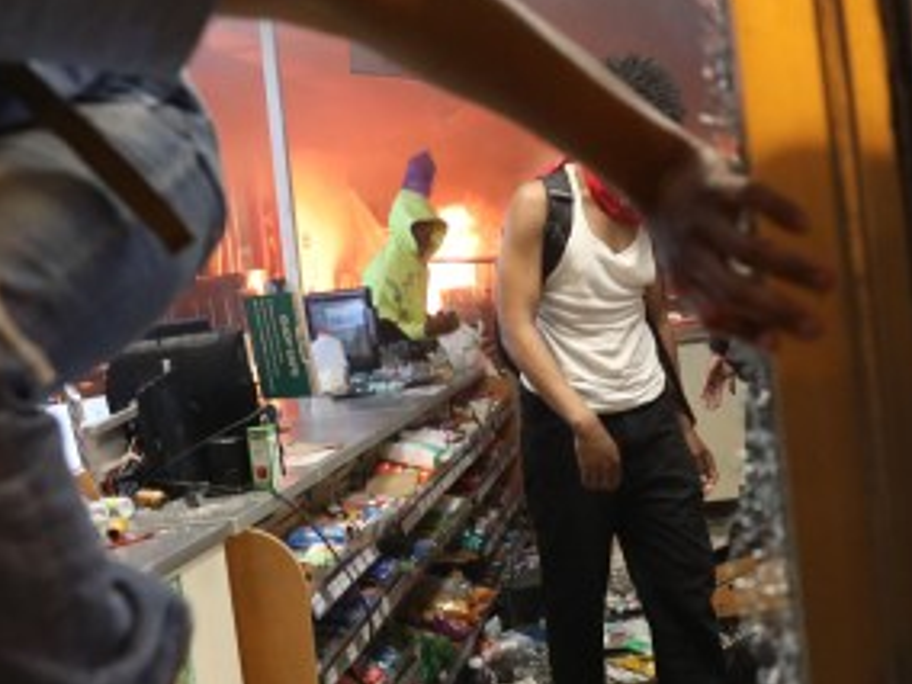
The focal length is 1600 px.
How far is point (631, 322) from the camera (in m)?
3.733
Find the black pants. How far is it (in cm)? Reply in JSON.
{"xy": [653, 573], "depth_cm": 382.2}
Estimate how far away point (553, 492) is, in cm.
382.2
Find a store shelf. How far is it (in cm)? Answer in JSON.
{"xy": [300, 605], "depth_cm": 314.0}
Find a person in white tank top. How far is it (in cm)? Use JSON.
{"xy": [614, 470], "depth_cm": 370.2}
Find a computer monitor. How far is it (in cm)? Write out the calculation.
Pixel: (184, 403)
Edge pixels: (181, 335), (191, 480)
Size in pixels = sqrt((191 - 181)^2 + (480 - 335)^2) = 145 px
Actual size: about 31.8 cm
Distance from the camera = focal length * actual size / size in pixels = 1600 * 31.8 / 145 = 350.9 cm
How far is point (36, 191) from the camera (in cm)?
151.4
